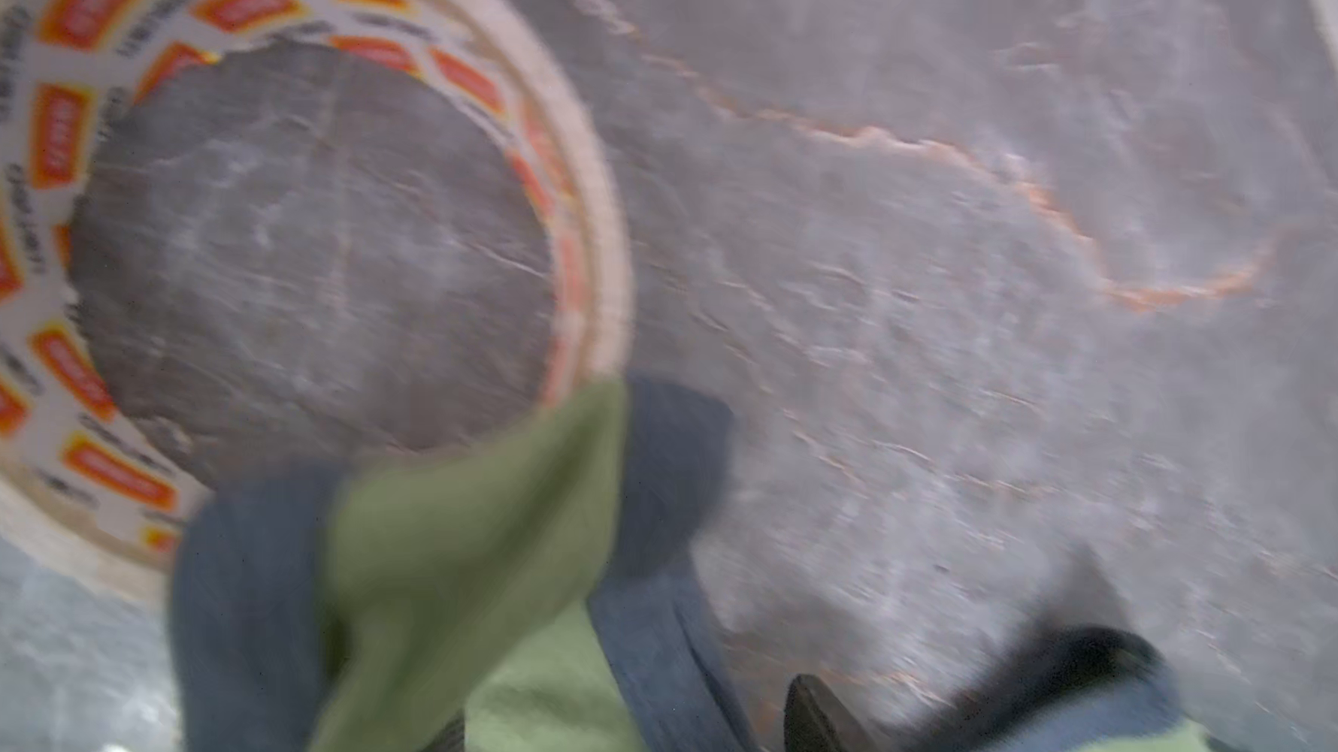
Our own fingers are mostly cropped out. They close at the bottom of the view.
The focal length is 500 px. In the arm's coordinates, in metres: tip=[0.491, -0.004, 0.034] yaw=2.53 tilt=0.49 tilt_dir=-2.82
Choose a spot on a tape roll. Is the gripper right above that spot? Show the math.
Tape roll: pixel (28, 72)
Where the gripper would land: (596, 673)
Offset right in the image: about -0.085 m
Offset up in the image: about 0.102 m
Image right, in the arm's axes = (cos(yaw), sin(yaw)) = (cos(2.53), sin(2.53)) = (-0.819, 0.574)
Image up, in the arm's axes = (-sin(yaw), cos(yaw)) = (-0.574, -0.819)
Move = offset right * image right + offset up * image up = -0.085 * (-0.819, 0.574) + 0.102 * (-0.574, -0.819) = (0.011, -0.132) m
New position = tip + move = (0.491, -0.004) + (0.011, -0.132) = (0.502, -0.136) m
Length of the move = sqrt(0.011^2 + (-0.132)^2) = 0.132 m
Lined up (within 0.02 m)? 0.132 >= 0.02, so no
